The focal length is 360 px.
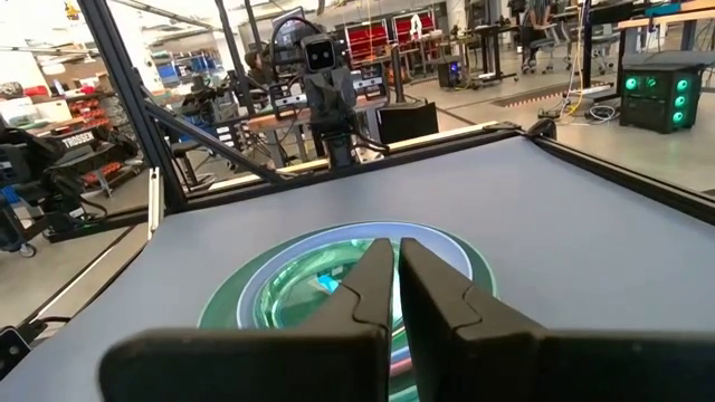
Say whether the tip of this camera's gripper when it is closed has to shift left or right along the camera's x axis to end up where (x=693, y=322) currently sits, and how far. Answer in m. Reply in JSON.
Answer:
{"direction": "right", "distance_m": 0.236}

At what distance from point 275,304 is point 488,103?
4.280 metres

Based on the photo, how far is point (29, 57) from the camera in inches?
144.39

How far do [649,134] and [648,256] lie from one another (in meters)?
3.222

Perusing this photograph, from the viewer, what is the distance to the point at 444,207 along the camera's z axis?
0.516 metres

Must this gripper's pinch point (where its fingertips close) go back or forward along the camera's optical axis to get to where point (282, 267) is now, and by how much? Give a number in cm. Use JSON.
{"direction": "forward", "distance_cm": 24.2}

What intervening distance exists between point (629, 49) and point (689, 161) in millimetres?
1494

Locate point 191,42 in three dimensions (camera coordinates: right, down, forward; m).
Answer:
(-1.899, -1.806, 4.131)

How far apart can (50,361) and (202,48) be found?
447.4cm

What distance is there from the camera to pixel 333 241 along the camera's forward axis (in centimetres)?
37.9

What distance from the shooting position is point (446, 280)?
0.251 ft

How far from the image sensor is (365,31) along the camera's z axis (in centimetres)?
460.1

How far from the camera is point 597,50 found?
3.647 metres

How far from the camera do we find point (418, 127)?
8.381 ft

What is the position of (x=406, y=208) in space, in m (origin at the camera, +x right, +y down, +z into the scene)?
(0.072, 0.012, 0.538)

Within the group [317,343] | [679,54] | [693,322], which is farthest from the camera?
[679,54]

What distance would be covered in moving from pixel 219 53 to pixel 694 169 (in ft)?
14.513

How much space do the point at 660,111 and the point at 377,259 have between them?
3.627 meters

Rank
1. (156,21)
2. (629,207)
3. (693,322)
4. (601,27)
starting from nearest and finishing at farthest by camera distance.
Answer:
(693,322) < (629,207) < (601,27) < (156,21)

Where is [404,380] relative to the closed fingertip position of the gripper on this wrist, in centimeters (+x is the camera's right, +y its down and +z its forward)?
(2.0, 9.5, 11.9)

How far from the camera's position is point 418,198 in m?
0.562

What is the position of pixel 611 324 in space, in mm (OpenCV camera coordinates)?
(196, 96, 276)

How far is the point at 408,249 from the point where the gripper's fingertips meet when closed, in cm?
1.5

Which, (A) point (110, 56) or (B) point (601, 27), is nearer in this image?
(A) point (110, 56)

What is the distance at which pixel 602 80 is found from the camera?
143.16 inches

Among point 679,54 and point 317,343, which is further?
point 679,54

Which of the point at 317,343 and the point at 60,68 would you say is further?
the point at 60,68
